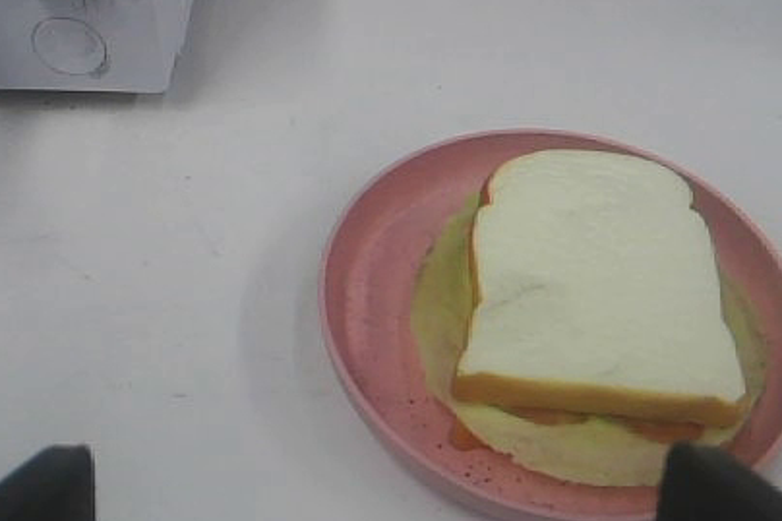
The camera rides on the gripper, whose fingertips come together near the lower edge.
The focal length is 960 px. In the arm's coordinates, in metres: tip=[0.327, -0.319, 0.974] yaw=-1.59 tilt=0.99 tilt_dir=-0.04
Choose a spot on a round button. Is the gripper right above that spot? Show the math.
Round button: pixel (66, 47)
Going straight down, the gripper lands: below the image
Error right in the image ≈ -0.142 m
Error up in the image ≈ 0.333 m
Image right, in the arm's axes = (cos(yaw), sin(yaw)) = (cos(-1.59), sin(-1.59)) = (-0.019, -1.000)
Image up, in the arm's axes = (-sin(yaw), cos(yaw)) = (1.000, -0.019)
Move = error right · image right + error up · image up = -0.142 · (-0.019, -1.000) + 0.333 · (1.000, -0.019) = (0.336, 0.136) m
Target = tip + move = (0.327, -0.319) + (0.336, 0.136) = (0.663, -0.183) m
Distance to move = √(0.336² + 0.136²) = 0.362 m
Lined up (within 0.02 m)? 0.362 ≥ 0.02, so no
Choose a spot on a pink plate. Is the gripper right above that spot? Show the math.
Pink plate: pixel (386, 233)
Going straight down, the gripper lands: below the image
Error right in the image ≈ 0.019 m
Error up in the image ≈ 0.237 m
Image right, in the arm's axes = (cos(yaw), sin(yaw)) = (cos(-1.59), sin(-1.59)) = (-0.019, -1.000)
Image up, in the arm's axes = (-sin(yaw), cos(yaw)) = (1.000, -0.019)
Move = error right · image right + error up · image up = 0.019 · (-0.019, -1.000) + 0.237 · (1.000, -0.019) = (0.237, -0.024) m
Target = tip + move = (0.327, -0.319) + (0.237, -0.024) = (0.564, -0.343) m
Distance to move = √(0.237² + (-0.024)²) = 0.238 m
Lined up (within 0.02 m)? 0.238 ≥ 0.02, so no
